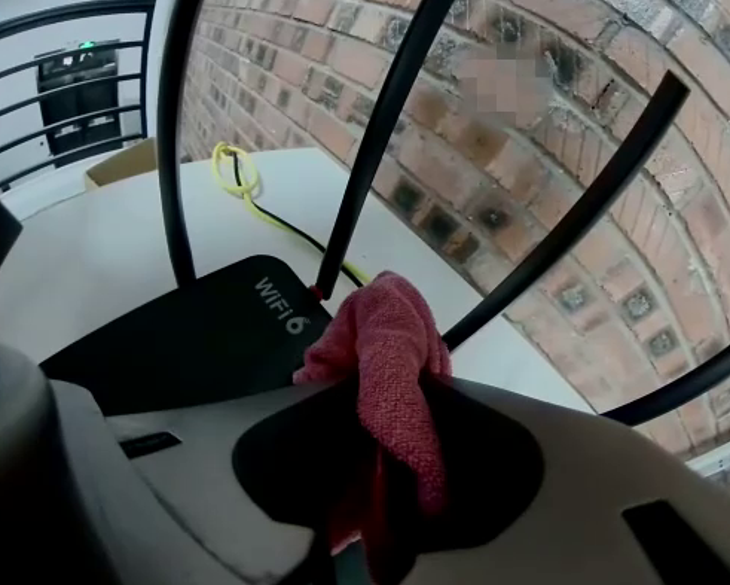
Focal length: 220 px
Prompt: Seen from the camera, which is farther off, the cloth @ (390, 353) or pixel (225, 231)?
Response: I think pixel (225, 231).

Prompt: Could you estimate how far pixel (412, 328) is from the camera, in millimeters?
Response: About 104 millimeters.

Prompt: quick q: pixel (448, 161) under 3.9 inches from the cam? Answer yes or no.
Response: No

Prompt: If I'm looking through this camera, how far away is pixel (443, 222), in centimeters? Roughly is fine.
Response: About 28 centimeters.

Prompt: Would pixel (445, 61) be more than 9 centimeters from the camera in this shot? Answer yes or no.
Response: Yes

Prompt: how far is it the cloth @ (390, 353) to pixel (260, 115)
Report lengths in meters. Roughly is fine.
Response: roughly 0.60 meters

